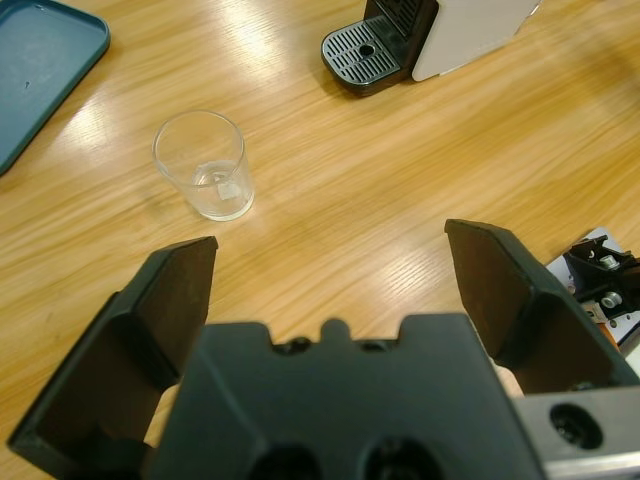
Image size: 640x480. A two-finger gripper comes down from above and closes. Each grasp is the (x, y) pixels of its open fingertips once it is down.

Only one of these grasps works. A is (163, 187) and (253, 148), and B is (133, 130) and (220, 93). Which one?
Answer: A

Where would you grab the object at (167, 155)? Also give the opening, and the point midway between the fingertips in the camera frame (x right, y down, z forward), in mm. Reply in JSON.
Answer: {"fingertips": [[160, 182], [252, 144]], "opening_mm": 90, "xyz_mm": [-110, -89, 274]}

